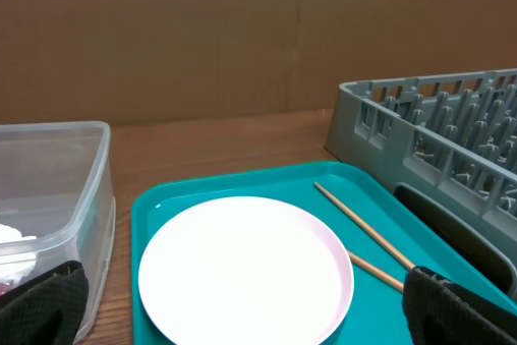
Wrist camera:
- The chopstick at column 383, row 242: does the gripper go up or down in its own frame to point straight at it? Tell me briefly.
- Move the gripper down.
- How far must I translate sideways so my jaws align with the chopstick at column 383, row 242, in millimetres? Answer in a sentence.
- With respect to the gripper tips, the lateral displacement of the chopstick at column 383, row 242 is 143 millimetres right.
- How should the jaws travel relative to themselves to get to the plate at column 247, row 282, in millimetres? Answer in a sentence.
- The displacement from the fingertips to the plate at column 247, row 282 in the end-effector frame is 1 millimetre right, 154 millimetres down and 147 millimetres forward.
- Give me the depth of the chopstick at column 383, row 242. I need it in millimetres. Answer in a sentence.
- From the viewpoint of this photo, the chopstick at column 383, row 242 is 345 millimetres away.
